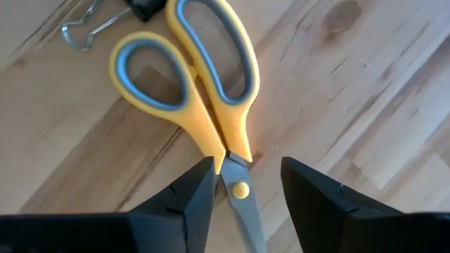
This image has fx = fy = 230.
> In the image from the wrist camera, what shift lines the gripper up on the yellow-handled scissors at 228,118?
left by 1.1 centimeters, up by 1.5 centimeters
> Along the gripper's pointing direction, would the yellow-handled scissors at 228,118 lie beyond a 1.1 centimeters advance?
yep
